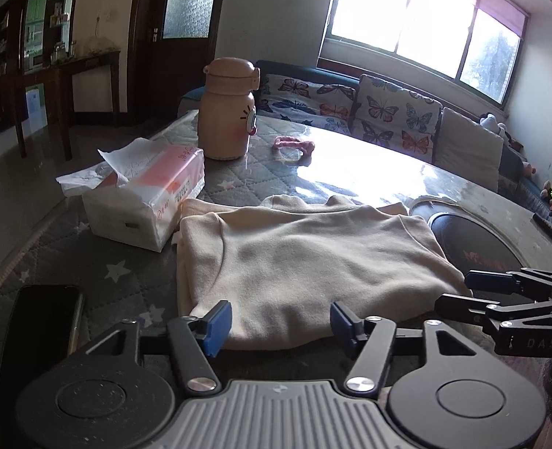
Query: Give me the depth of the surface at (x=152, y=26). (in cm) Tell me briefly.
Result: Around 187 cm.
Query: Give me the difference in range between the surface at (x=386, y=69) and the surface at (x=411, y=344), the first being farther. (in cm) Tell me briefly.
Result: Estimated 204 cm.
Query: Can you tell how far the surface at (x=255, y=193) is from the camera (cm)? Answer in a sentence.
Result: The camera is 34 cm from the surface at (x=255, y=193).
Query: What's the distance from my viewpoint to the surface at (x=194, y=59) (cm)? Answer in a sentence.
Result: The surface at (x=194, y=59) sits about 200 cm away.
Query: Camera distance of the surface at (x=362, y=38) (cm)? Answer in a sentence.
Result: I'd estimate 212 cm.
Query: Does the gap between the lens and the surface at (x=383, y=310) exceed 40 cm? True or false?
Result: false
